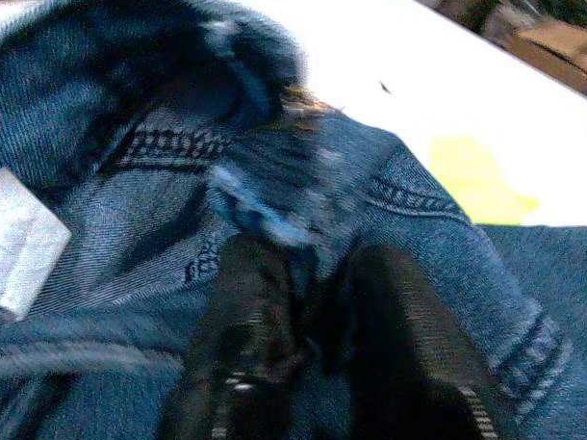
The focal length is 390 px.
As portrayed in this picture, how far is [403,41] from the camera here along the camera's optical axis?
417 millimetres

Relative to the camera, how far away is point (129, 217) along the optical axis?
0.106 m

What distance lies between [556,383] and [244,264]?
0.242 ft

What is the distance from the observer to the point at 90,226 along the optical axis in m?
0.102

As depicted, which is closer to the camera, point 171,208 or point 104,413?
point 104,413

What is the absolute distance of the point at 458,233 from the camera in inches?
4.35

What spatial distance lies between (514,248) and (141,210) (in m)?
0.126

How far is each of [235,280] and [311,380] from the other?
0.032m

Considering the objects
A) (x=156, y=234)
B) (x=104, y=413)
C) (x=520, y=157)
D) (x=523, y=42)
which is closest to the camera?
(x=104, y=413)

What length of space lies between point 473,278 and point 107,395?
0.291ft

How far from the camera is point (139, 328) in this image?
82 millimetres

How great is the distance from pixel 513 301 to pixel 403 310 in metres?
0.044

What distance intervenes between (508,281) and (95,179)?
0.371 feet

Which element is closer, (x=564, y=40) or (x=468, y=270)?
(x=468, y=270)

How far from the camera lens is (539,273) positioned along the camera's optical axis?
0.130 metres

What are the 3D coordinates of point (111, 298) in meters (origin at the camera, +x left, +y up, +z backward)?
(0.044, -0.019, -0.093)

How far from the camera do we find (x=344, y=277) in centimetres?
8.9

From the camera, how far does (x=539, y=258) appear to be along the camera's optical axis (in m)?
0.136

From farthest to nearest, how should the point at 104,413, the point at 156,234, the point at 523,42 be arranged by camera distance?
the point at 523,42, the point at 156,234, the point at 104,413

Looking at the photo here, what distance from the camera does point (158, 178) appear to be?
11.2cm

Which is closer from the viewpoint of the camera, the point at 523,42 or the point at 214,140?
the point at 214,140

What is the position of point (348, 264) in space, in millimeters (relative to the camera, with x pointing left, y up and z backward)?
(-12, -10, -89)

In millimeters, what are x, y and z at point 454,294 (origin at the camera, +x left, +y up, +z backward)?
(-41, -19, -100)
